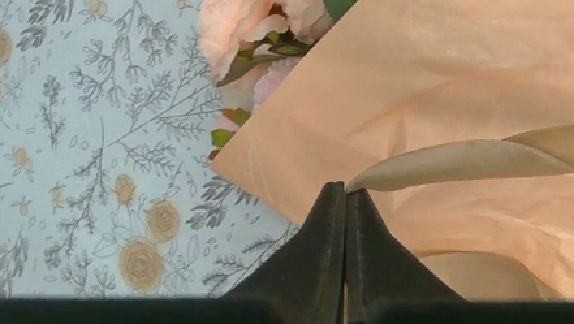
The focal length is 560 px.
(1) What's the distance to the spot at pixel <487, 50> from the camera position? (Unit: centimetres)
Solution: 21.7
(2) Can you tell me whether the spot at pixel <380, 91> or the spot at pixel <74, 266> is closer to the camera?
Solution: spot at pixel <380, 91>
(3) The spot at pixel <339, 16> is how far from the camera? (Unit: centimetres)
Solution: 23.8
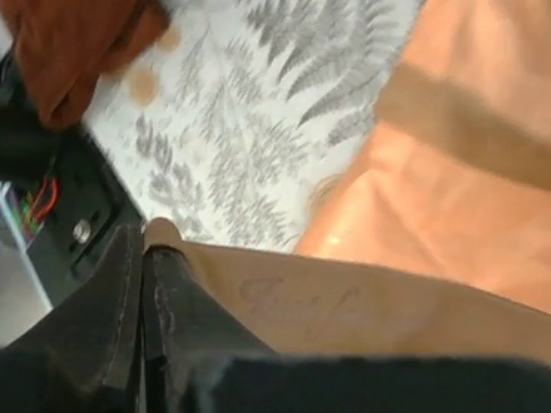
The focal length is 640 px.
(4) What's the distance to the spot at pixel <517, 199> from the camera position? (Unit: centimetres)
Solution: 27.8
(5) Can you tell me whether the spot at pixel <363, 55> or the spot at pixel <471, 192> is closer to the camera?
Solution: spot at pixel <471, 192>
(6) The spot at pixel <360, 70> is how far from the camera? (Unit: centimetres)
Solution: 35.7
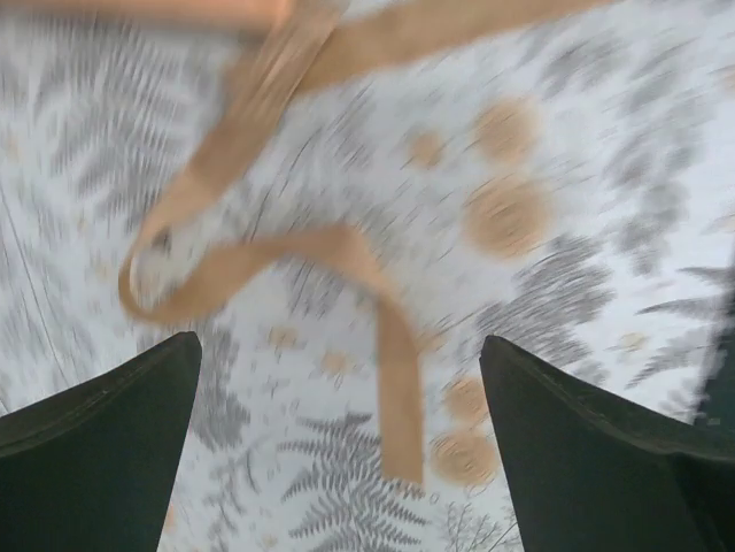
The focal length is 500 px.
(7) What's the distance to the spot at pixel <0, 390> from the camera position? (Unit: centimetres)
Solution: 34.8
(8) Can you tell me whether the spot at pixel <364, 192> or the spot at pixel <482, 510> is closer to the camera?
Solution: spot at pixel <364, 192>
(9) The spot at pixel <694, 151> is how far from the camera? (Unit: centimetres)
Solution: 22.5
